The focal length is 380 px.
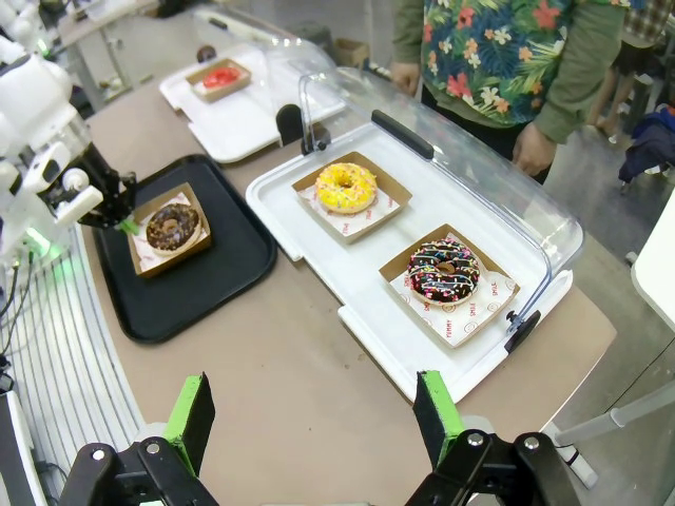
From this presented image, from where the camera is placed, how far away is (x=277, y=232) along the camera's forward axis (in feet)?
1.801

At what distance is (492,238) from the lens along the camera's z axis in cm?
53.8

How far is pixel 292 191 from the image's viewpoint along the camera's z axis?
0.617 meters

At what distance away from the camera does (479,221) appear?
556 mm

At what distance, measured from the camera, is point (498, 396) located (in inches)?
16.40

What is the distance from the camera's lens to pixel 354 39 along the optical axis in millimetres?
2576

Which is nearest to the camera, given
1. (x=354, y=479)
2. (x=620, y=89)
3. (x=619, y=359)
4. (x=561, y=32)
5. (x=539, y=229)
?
(x=539, y=229)

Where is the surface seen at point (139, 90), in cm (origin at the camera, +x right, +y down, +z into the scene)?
(-56.4, -48.5, 91.1)

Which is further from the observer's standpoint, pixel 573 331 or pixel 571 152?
pixel 571 152

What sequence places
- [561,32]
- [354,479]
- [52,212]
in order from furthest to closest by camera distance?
[561,32], [52,212], [354,479]

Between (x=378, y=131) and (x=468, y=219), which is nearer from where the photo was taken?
(x=468, y=219)

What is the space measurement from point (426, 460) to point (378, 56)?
2808 millimetres

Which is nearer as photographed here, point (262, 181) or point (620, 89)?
point (262, 181)

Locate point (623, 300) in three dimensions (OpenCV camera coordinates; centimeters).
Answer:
(127.2, 18.0, 136.1)

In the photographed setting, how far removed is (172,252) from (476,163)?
446mm

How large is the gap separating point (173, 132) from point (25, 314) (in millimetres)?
559

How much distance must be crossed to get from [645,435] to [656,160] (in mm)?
1318

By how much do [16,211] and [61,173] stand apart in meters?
0.434

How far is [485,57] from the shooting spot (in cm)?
61.0

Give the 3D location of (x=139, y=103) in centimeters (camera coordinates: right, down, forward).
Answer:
(-52.7, -41.6, 86.2)

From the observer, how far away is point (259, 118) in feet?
2.445

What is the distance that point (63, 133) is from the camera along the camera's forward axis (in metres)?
0.408

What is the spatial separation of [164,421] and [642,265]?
0.764 m
